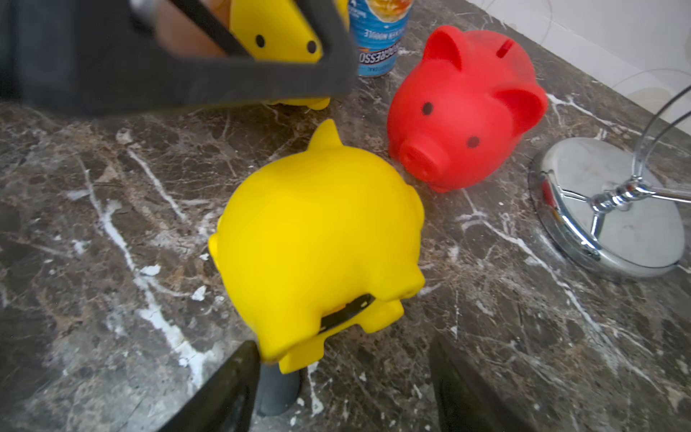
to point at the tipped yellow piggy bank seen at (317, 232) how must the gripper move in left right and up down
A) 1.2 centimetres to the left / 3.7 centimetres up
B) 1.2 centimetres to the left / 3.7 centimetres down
A) 1.2 centimetres to the left / 3.7 centimetres up
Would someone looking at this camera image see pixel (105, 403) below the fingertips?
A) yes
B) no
A) yes
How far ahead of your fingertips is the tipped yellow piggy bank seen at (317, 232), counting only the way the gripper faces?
2.4 centimetres.
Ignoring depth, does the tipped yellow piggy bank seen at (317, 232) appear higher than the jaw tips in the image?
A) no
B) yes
B) yes
